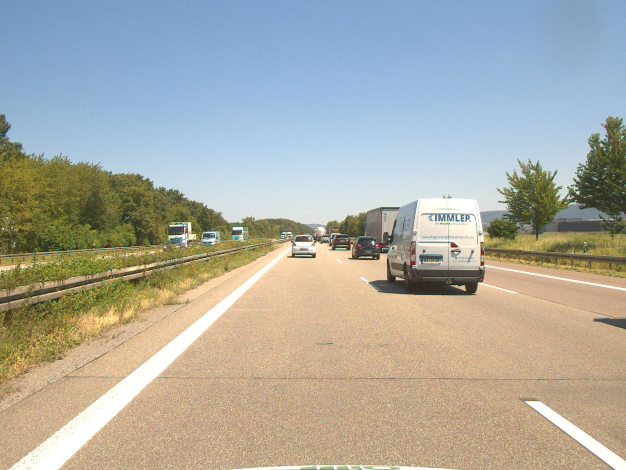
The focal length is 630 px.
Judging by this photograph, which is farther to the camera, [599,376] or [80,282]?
[80,282]

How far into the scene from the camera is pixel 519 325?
1069cm

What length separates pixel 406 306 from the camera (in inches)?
526

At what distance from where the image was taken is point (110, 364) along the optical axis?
724 cm

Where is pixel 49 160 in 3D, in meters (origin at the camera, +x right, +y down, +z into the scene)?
(-32.15, -8.64, 77.17)

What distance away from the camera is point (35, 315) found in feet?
30.1

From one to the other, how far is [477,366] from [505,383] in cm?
89

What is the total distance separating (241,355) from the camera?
25.7 feet

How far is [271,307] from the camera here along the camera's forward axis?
1310cm

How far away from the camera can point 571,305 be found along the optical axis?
546 inches

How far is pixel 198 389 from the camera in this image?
609 centimetres

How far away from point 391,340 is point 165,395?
401cm

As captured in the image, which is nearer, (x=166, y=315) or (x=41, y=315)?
(x=41, y=315)

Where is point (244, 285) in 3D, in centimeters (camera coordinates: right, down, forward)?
(-198, 140, 1833)

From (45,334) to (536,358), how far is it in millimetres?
6603

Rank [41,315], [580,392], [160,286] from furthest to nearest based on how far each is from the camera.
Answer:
[160,286]
[41,315]
[580,392]

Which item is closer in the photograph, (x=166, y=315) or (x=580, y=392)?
(x=580, y=392)

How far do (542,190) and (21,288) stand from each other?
47.5m

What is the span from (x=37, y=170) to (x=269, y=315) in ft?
199

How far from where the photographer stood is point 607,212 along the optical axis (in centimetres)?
4052

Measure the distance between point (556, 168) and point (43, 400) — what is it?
166ft

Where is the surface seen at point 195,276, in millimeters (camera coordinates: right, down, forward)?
(-3754, 1262, 20238)

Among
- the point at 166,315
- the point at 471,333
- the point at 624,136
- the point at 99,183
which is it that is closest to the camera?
the point at 471,333
